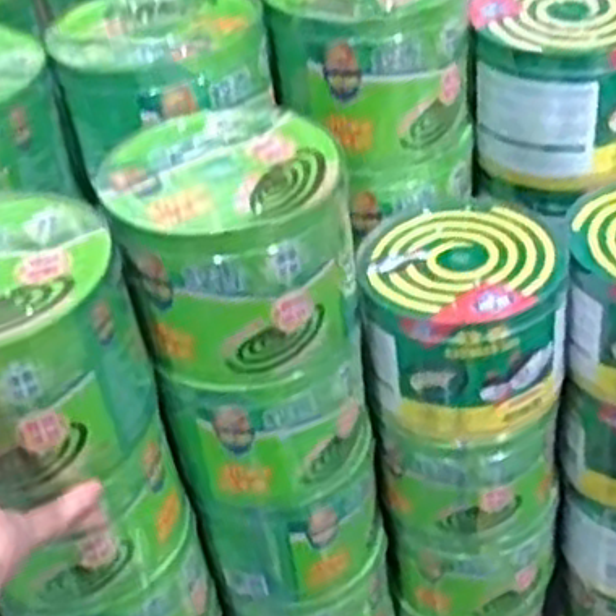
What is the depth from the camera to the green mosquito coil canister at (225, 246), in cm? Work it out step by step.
Edges: (225, 109), (225, 388)
Physical span across the line of sight ≈ 16.2 cm
Apparent span = 388 - 109 = 279 px
Focal length ≈ 1040 px
Distance from the camera = focal length × physical span / apparent span = 1040 × 16.2 / 279 = 60.4 cm
